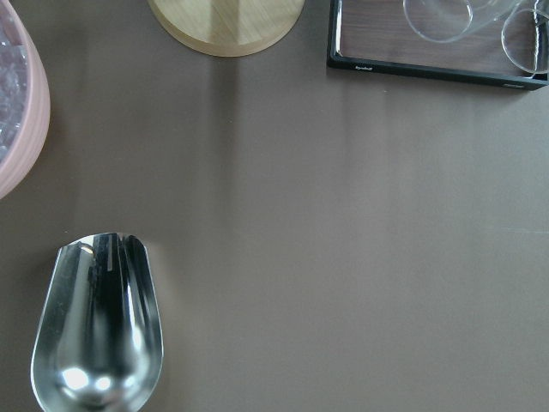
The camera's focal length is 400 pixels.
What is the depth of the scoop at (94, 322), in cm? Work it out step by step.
Real size: about 8.9 cm
Edges: (39, 322), (159, 322)
Size in pixels = 159 - 39 = 120 px
Distance = focal length * real size / size in pixels = 400 * 8.9 / 120 = 29.7 cm
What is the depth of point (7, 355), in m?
0.324
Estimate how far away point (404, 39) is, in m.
0.369
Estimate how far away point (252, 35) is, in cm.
35.3
